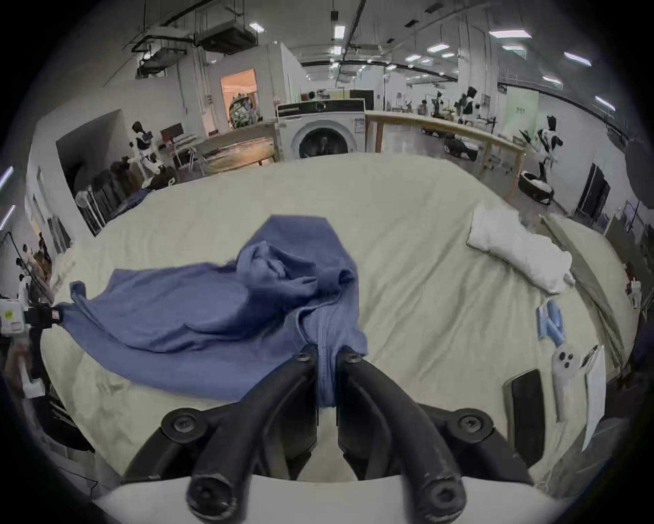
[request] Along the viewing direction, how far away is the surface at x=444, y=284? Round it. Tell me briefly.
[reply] Its depth is about 11 inches.
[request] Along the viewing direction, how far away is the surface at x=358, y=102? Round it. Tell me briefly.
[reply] Its depth is about 38 inches.
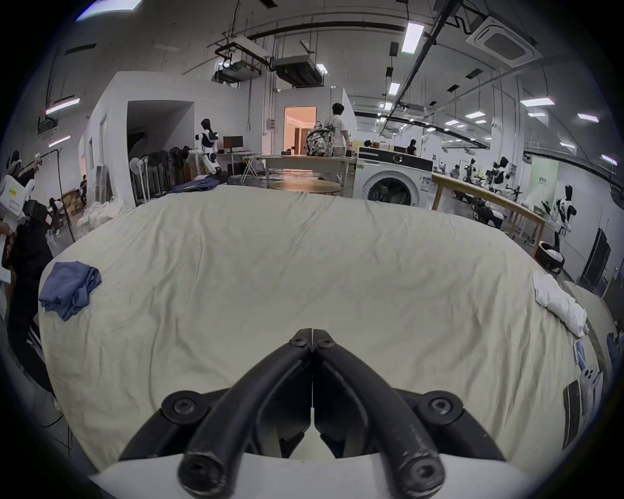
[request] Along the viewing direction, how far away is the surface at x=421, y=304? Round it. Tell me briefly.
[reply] Its depth is about 11 inches.
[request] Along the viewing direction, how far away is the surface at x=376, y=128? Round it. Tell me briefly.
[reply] Its depth is about 246 inches.
